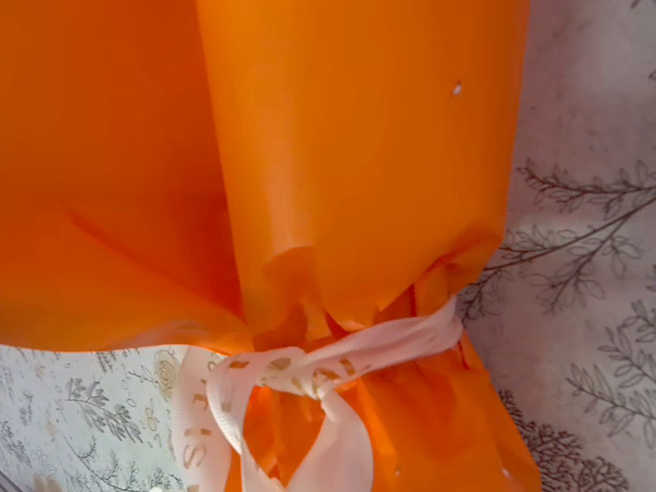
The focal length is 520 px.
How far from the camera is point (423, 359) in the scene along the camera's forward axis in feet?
0.425

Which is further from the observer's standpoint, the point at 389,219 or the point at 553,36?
the point at 553,36

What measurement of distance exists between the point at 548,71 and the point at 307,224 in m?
0.075

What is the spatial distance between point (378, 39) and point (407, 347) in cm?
6.5

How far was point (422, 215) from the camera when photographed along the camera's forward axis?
0.108m

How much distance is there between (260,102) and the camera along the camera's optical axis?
10.0 cm

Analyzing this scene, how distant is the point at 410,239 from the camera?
4.36 inches

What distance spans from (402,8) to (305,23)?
0.017m

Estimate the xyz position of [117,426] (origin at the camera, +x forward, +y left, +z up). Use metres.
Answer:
(0.325, 0.138, -0.111)

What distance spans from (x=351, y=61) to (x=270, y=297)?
0.052 m

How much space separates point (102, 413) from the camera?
33.8 cm

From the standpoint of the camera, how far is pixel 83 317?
12.1cm

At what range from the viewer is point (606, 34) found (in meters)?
0.129

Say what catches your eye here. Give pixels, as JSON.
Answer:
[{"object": "ribbon", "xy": [328, 478]}]

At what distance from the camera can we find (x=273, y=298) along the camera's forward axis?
0.120 meters

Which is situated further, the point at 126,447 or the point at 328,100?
the point at 126,447

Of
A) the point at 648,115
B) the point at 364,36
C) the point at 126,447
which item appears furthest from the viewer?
the point at 126,447

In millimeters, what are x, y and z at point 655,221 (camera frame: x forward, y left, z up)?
(126, -75, 5)
